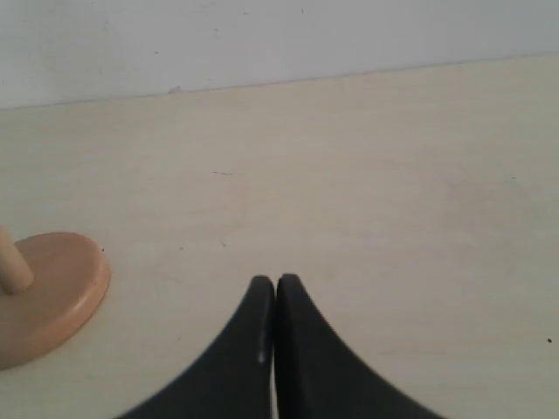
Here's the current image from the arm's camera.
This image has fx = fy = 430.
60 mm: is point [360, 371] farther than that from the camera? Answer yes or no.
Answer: Yes
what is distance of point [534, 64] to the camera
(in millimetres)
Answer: It's 597 mm away.
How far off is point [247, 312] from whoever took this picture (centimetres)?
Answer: Depth: 9.3 cm.
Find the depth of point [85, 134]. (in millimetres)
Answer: Roughly 601 mm from the viewpoint.
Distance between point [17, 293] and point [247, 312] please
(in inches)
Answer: Best guess: 12.5 in.
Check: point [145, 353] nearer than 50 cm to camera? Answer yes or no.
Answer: Yes
